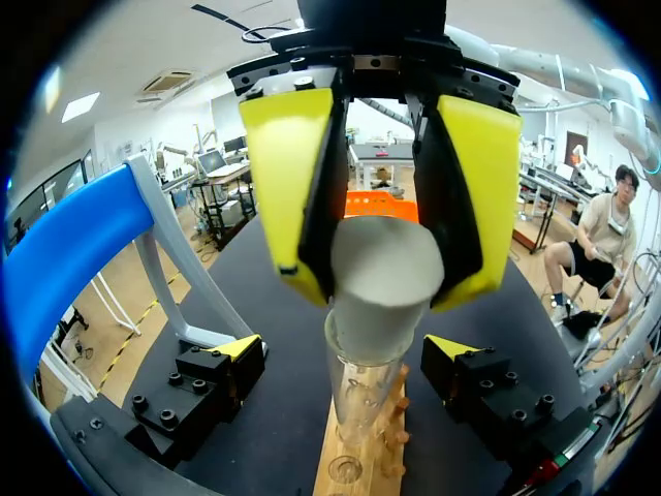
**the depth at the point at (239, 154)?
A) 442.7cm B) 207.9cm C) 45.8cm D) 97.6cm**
A

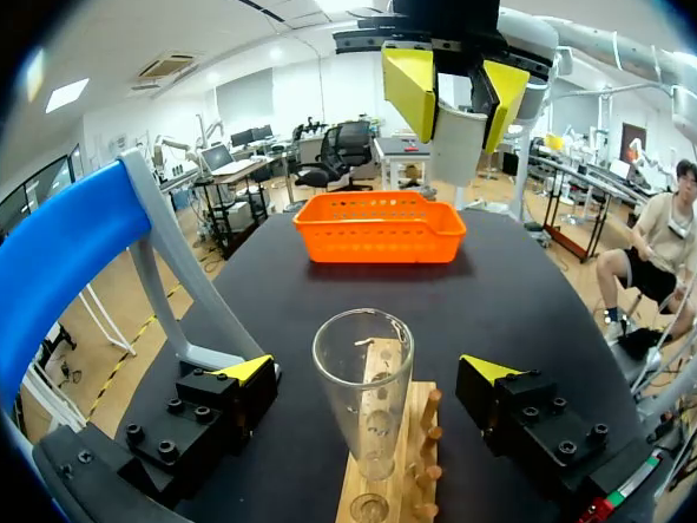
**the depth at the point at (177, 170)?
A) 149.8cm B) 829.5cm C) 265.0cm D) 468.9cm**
C

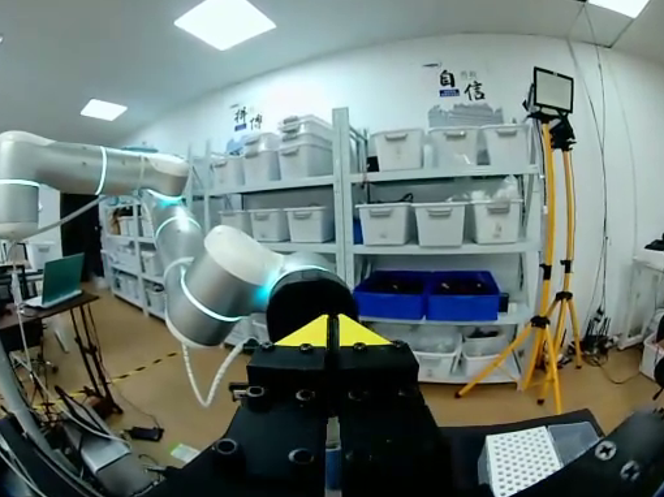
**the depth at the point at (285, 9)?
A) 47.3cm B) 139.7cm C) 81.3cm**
B

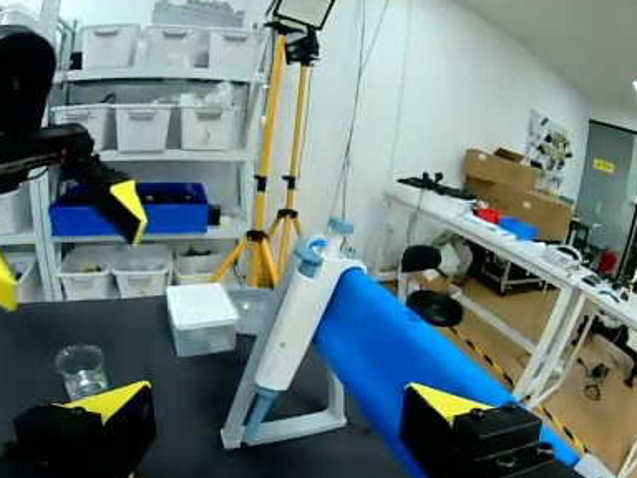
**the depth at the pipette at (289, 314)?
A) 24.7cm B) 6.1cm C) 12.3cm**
A

